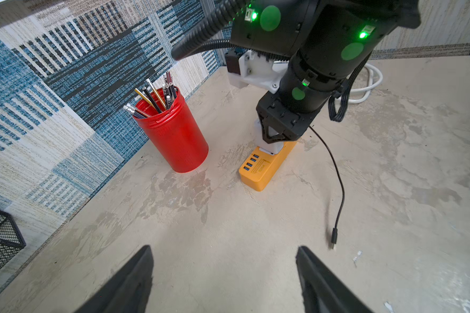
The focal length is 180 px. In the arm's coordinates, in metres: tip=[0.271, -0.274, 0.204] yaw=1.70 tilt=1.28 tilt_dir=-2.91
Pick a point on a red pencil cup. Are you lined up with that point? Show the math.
Red pencil cup: pixel (172, 130)
Going straight down, the gripper lands at: (277, 306)
Error right in the image: about -0.136 m
Error up in the image: about 0.244 m
Image right, in the arm's axes = (cos(yaw), sin(yaw)) = (cos(1.70), sin(1.70)) = (-0.129, 0.992)
Image up, in the arm's axes = (-sin(yaw), cos(yaw)) = (-0.992, -0.129)
Move = error right * image right + error up * image up = -0.136 * (-0.129, 0.992) + 0.244 * (-0.992, -0.129) = (-0.225, -0.166) m
Goal = tip + move = (0.271, -0.274) + (-0.225, -0.166) = (0.046, -0.440) m
Length of the move = sqrt((-0.225)^2 + (-0.166)^2) = 0.280 m
Lined up (within 0.02 m)? 0.280 >= 0.02, so no
